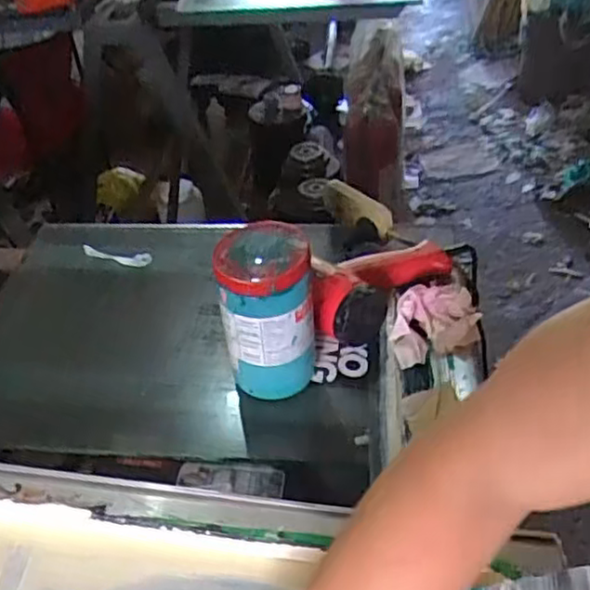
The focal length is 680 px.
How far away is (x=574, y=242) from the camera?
8.283ft

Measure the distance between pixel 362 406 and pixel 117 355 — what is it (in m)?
0.302

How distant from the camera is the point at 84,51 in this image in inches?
80.98

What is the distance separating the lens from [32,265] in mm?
986

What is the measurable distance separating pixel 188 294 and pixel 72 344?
161 millimetres

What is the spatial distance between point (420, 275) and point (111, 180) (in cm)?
177.2

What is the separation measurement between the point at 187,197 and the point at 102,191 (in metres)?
0.394

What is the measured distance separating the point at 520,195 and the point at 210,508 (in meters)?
2.435

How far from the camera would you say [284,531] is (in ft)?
1.851

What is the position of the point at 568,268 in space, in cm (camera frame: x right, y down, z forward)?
(95.1, -9.0, 241.6)

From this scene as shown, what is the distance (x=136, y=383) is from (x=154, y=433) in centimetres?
6.3

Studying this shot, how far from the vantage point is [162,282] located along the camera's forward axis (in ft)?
3.005

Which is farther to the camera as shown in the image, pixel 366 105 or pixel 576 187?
pixel 576 187

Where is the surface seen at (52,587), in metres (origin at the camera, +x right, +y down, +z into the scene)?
(-0.200, 0.241, 0.550)

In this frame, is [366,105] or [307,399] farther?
[366,105]

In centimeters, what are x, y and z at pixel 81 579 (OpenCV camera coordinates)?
(-17.7, 23.6, 55.5)

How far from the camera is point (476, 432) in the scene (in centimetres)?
38.1

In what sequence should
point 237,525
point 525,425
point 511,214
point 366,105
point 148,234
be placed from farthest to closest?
point 511,214 > point 366,105 > point 148,234 > point 237,525 > point 525,425

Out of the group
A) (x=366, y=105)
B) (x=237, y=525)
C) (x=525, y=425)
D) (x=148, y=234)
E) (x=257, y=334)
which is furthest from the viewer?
(x=366, y=105)

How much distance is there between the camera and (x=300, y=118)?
2.637 meters

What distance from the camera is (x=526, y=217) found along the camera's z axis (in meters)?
2.624

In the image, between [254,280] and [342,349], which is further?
[342,349]

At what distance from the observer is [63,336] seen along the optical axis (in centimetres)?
83.3
